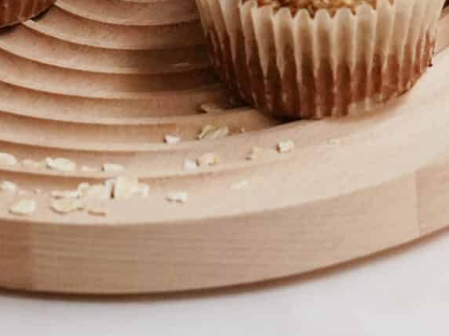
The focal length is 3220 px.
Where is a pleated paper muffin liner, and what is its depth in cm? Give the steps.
Position in the image: (320, 41)
Edges: (207, 41), (433, 43)
Apparent size = sqrt((433 - 207)**2 + (43 - 41)**2) = 226 px
Real size ~ 5.9 cm
Distance from the camera = focal length * real size / apparent size = 3220 * 5.9 / 226 = 84.1 cm
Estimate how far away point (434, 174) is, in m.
0.823
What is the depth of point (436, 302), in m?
0.812
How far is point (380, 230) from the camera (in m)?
0.821
